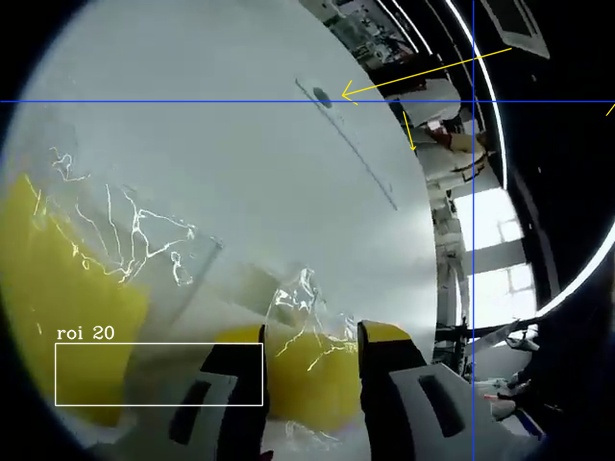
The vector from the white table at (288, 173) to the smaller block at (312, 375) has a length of 17.9 centimeters.
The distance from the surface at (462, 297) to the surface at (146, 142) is 480.7 centimeters.
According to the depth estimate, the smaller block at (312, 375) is 14.3 centimeters from the camera.
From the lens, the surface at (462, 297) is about 325.3 centimeters away.
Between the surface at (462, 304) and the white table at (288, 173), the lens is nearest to the white table at (288, 173).
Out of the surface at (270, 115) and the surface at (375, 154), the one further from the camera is the surface at (375, 154).
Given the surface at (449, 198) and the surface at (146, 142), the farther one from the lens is the surface at (449, 198).
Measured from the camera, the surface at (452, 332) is 64.3 centimeters away.
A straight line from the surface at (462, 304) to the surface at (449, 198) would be 237.5 centimeters long.
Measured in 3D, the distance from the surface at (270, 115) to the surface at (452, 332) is 97.8 centimeters.
